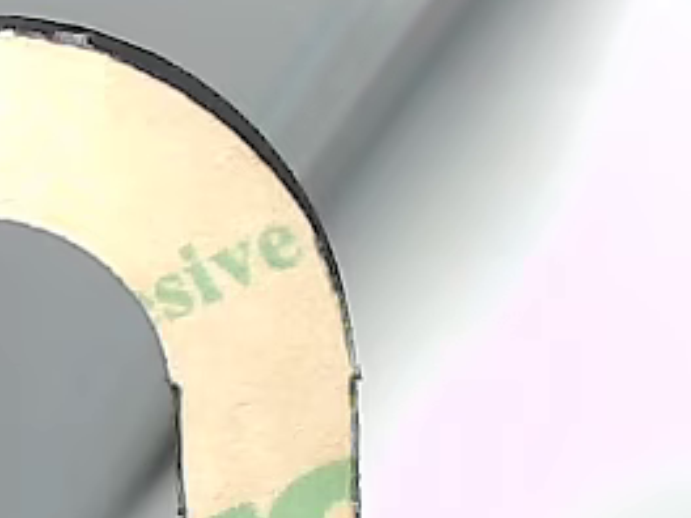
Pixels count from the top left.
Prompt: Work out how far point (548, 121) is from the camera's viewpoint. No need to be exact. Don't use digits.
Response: Twenty-five centimetres

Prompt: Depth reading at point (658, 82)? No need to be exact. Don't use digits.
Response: Twenty-five centimetres

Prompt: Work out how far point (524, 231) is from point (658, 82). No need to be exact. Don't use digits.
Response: Three centimetres

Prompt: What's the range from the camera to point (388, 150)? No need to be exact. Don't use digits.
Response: Twenty-six centimetres

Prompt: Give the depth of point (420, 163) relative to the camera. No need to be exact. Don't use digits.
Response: Twenty-six centimetres

